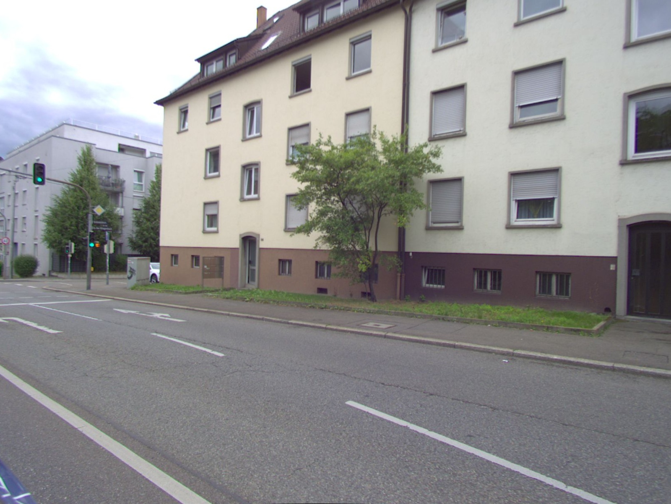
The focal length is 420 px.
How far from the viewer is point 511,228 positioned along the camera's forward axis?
12509 millimetres

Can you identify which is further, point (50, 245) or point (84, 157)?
point (84, 157)

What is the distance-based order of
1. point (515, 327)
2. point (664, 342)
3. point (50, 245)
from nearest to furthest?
point (664, 342), point (515, 327), point (50, 245)

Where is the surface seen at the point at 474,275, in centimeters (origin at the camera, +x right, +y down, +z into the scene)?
(431, 70, 1322)

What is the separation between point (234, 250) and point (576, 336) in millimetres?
15931

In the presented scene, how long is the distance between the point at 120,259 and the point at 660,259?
40965 mm

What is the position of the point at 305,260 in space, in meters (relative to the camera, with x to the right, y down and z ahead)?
(-1.30, 0.35, 17.77)

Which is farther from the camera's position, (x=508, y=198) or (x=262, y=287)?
(x=262, y=287)

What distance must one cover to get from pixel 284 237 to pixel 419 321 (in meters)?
9.46

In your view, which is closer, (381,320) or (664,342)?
(664,342)

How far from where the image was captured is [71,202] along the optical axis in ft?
117

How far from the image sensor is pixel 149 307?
15370mm

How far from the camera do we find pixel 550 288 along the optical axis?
471 inches

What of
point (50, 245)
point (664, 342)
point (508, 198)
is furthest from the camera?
point (50, 245)

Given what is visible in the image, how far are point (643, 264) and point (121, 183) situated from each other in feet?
150

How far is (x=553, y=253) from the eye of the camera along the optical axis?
38.8 feet

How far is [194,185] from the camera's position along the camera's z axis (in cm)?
2334

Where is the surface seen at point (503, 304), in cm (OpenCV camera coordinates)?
(497, 151, 1265)

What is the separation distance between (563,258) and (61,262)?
131 feet

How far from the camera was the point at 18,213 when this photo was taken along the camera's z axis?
4438 centimetres

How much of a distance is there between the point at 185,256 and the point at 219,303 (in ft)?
31.2

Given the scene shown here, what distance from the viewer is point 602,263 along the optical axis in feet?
36.4

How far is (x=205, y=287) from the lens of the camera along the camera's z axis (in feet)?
74.4
